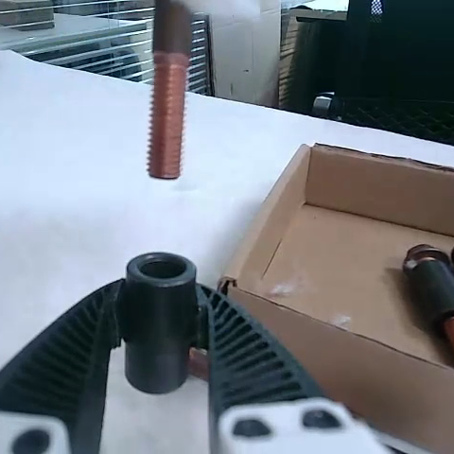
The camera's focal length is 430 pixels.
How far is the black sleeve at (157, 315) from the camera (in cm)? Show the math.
Physical size ≈ 4.0 cm
Edge pixels: (155, 253), (161, 394)
Apparent size = √((161 - 155)² + (394 - 253)²) = 141 px
Distance = focal length · physical size / apparent size = 430 · 4.0 / 141 = 12.2 cm
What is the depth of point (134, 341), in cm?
11.8
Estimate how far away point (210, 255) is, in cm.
23.6
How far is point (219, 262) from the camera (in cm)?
23.1
